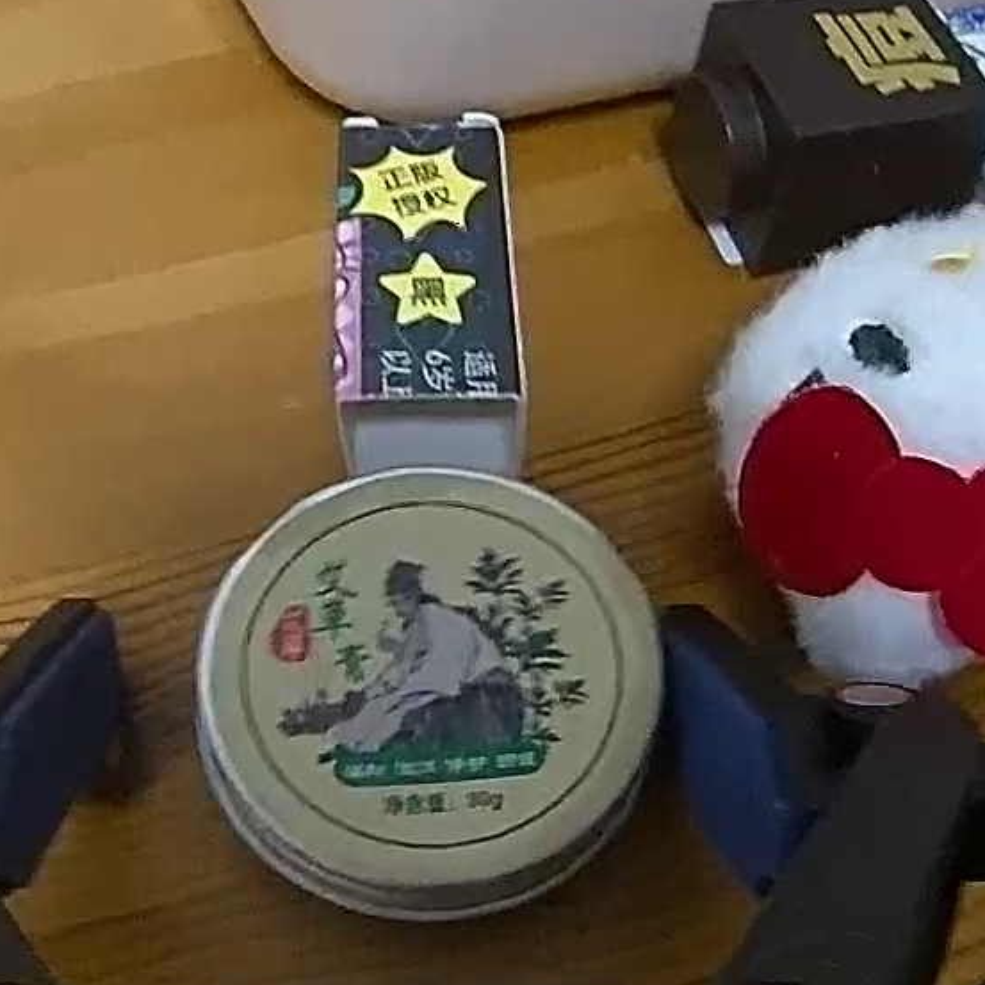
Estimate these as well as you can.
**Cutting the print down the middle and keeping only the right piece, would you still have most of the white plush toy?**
yes

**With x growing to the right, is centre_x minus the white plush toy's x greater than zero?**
no

